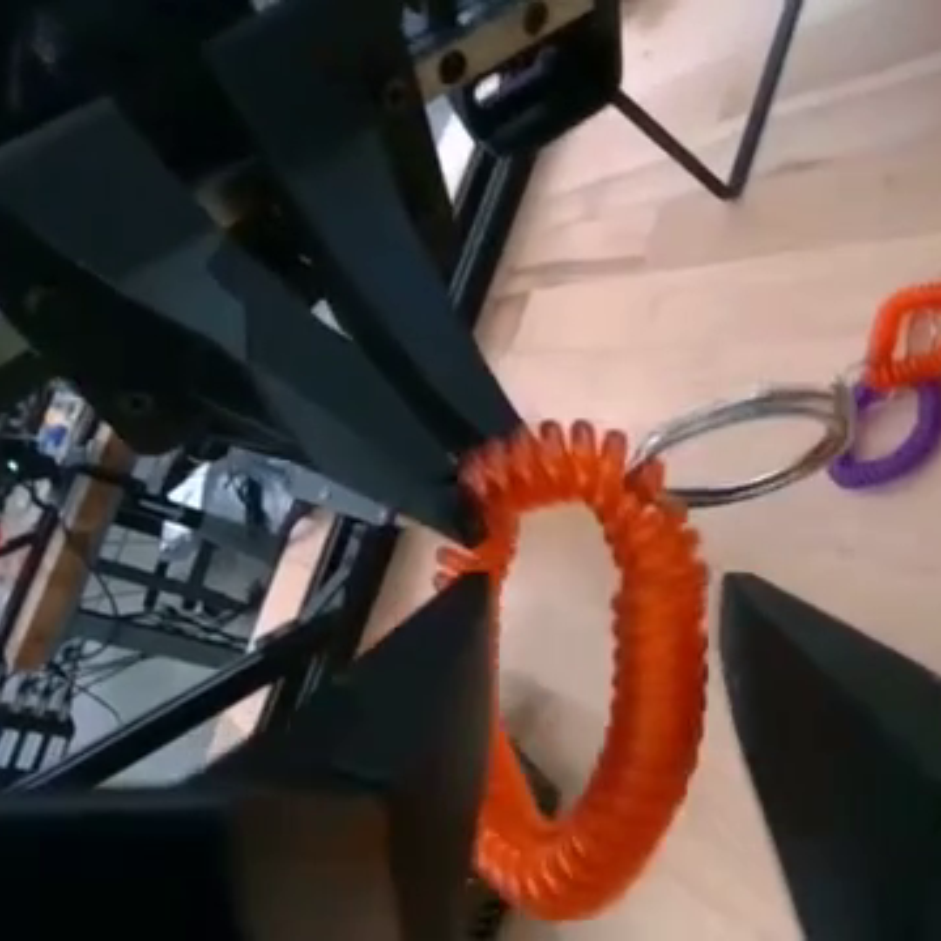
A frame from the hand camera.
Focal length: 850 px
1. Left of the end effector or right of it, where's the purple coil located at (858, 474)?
right
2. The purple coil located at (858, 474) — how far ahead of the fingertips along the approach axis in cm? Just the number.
21.5
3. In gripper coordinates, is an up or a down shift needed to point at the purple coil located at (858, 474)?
down
